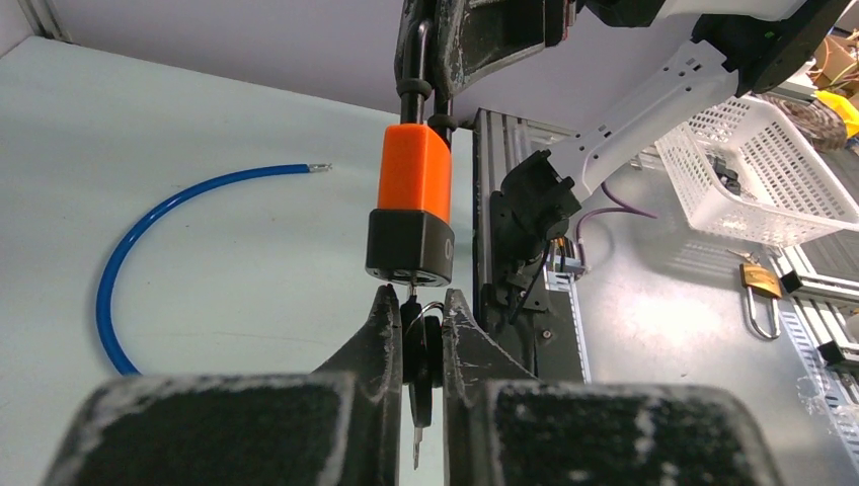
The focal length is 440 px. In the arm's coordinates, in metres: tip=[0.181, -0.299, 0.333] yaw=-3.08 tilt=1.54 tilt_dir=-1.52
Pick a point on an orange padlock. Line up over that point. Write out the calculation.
Orange padlock: at (413, 193)
Spot straight below the gripper: (428, 299)
Error right in the image ≈ -0.012 m
Error up in the image ≈ 0.006 m
Image right, in the arm's axes = (cos(yaw), sin(yaw)) = (cos(-3.08), sin(-3.08)) = (-0.998, -0.062)
Image up, in the arm's axes = (-sin(yaw), cos(yaw)) = (0.062, -0.998)
Move = error right × image right + error up × image up = -0.012 × (-0.998, -0.062) + 0.006 × (0.062, -0.998) = (0.012, -0.005) m
Target = tip + move = (0.181, -0.299) + (0.012, -0.005) = (0.193, -0.304) m
Length of the move = √(0.012² + (-0.005)²) = 0.013 m
Lined up before moving (within 0.02 m)? 0.013 < 0.02, so yes
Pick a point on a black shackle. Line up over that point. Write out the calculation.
Black shackle: at (410, 91)
Spot straight below the gripper: (428, 299)
Error right in the image ≈ -0.015 m
Error up in the image ≈ 0.044 m
Image right, in the arm's axes = (cos(yaw), sin(yaw)) = (cos(-3.08), sin(-3.08)) = (-0.998, -0.062)
Image up, in the arm's axes = (-sin(yaw), cos(yaw)) = (0.062, -0.998)
Move = error right × image right + error up × image up = -0.015 × (-0.998, -0.062) + 0.044 × (0.062, -0.998) = (0.018, -0.043) m
Target = tip + move = (0.181, -0.299) + (0.018, -0.043) = (0.199, -0.342) m
Length of the move = √(0.018² + (-0.043)²) = 0.047 m
Lined up before moving (within 0.02 m)? 0.047 ≥ 0.02, so no
